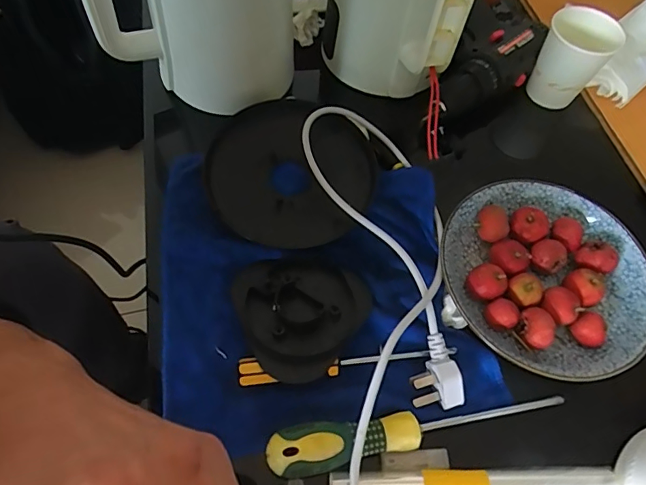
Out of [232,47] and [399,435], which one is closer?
[399,435]

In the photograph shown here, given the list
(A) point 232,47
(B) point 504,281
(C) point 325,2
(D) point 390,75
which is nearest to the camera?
(B) point 504,281

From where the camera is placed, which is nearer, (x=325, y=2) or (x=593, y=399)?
(x=593, y=399)

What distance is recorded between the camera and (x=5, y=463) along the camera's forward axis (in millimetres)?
168

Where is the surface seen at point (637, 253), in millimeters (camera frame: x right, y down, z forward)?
(270, 9, 416)

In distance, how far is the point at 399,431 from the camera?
0.35m

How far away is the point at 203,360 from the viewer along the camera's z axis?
0.38 m

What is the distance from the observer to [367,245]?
42.9cm

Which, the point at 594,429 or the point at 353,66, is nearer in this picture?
the point at 594,429

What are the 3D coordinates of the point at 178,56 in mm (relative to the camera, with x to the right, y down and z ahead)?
(-138, -179, 453)

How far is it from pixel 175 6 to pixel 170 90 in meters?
0.12

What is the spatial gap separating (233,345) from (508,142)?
1.389ft

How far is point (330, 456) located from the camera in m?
0.33

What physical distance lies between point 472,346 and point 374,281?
0.311ft

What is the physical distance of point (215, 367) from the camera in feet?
1.24

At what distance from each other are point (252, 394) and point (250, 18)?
1.083 ft

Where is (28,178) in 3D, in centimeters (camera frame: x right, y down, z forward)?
(-63.2, -13.8, 102.3)

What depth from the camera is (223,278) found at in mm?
410

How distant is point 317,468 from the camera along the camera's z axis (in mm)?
330

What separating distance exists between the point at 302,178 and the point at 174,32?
0.566ft

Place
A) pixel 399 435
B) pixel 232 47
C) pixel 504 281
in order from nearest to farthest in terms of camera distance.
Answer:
pixel 399 435 → pixel 504 281 → pixel 232 47

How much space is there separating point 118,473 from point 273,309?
0.24 metres

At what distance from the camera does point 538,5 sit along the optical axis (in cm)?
66.3
